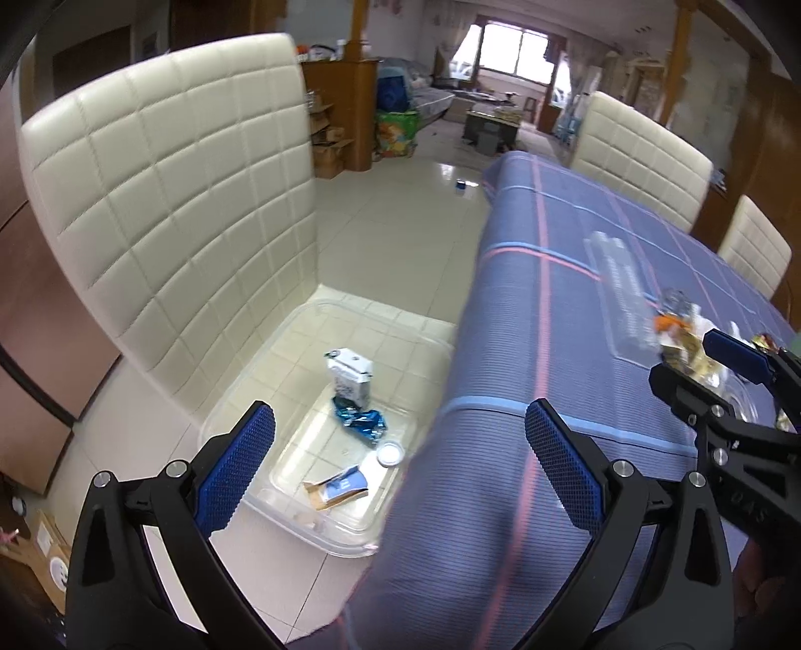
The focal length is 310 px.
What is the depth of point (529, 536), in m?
0.112
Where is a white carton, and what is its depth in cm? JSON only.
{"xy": [351, 371], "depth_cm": 38.8}
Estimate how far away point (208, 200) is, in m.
0.289
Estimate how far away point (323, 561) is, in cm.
63.3
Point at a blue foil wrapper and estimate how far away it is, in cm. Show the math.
Position in the image: (365, 423)
Edge pixels: (332, 399), (383, 433)
Apparent size = √((383 − 332)² + (433 − 399)²) = 61 px
Actual size ≈ 8.9 cm
Distance = focal length × actual size / apparent size = 310 × 8.9 / 61 = 45.2 cm
